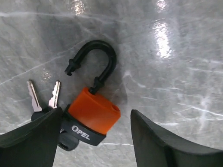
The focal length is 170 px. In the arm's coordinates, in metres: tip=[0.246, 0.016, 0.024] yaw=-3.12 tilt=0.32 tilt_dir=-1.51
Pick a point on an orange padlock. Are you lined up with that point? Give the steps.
Orange padlock: pixel (91, 107)
Where the gripper would land: (96, 112)
Error right in the image ≈ -0.005 m
Error up in the image ≈ 0.008 m
Image right, in the arm's axes = (cos(yaw), sin(yaw)) = (cos(-3.12), sin(-3.12)) = (-1.000, -0.022)
Image up, in the arm's axes = (-sin(yaw), cos(yaw)) = (0.022, -1.000)
Move = error right × image right + error up × image up = -0.005 × (-1.000, -0.022) + 0.008 × (0.022, -1.000) = (0.005, -0.008) m
Goal = tip + move = (0.246, 0.016) + (0.005, -0.008) = (0.251, 0.008) m
Distance to move = √(0.005² + (-0.008)²) = 0.009 m
Lined up (within 0.02 m)? 0.009 < 0.02, so yes
